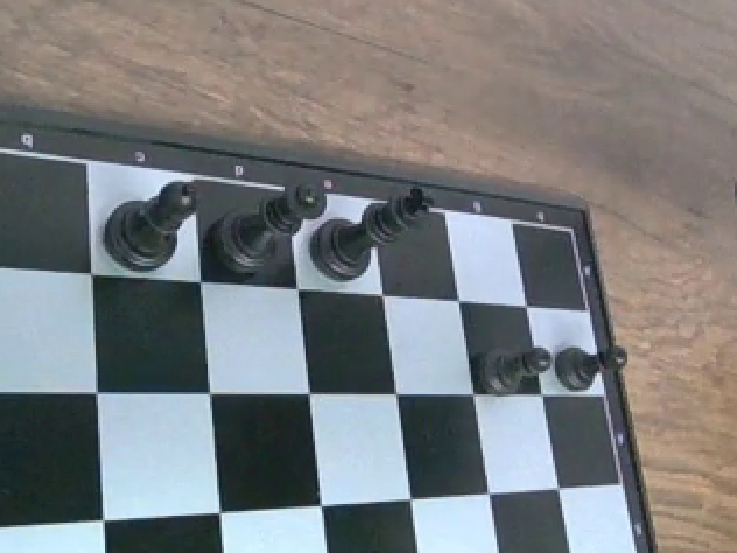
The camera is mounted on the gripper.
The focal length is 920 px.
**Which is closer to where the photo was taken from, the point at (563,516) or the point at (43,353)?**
Going with the point at (43,353).

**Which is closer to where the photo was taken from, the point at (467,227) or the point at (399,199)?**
Going with the point at (399,199).

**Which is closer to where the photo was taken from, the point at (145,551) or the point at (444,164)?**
Going with the point at (145,551).

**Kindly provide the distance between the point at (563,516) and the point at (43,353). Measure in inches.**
That's roughly 7.0 inches.

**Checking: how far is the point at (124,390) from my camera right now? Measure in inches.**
9.0 inches from the camera.

